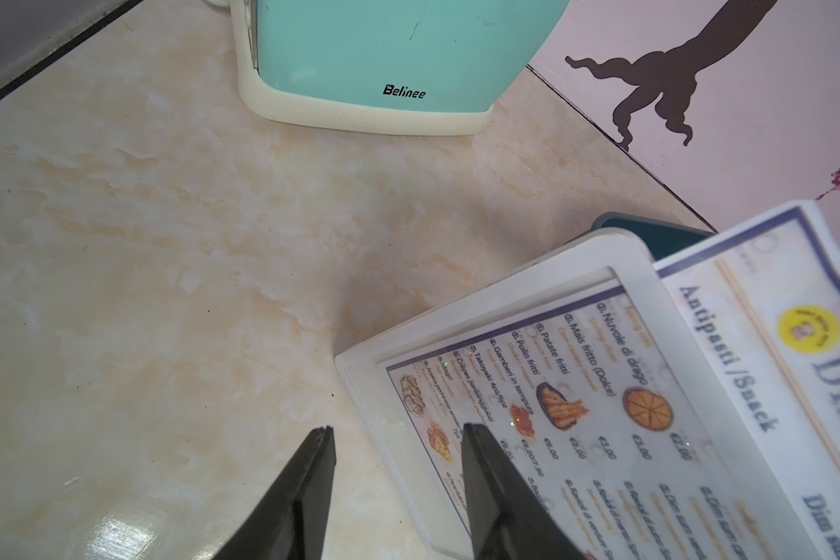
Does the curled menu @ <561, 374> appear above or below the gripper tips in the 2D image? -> Above.
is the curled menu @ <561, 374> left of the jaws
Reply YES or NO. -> NO.
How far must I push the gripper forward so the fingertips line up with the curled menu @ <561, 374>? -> Approx. 3.6cm.
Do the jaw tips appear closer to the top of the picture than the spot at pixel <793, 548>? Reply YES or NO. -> YES.
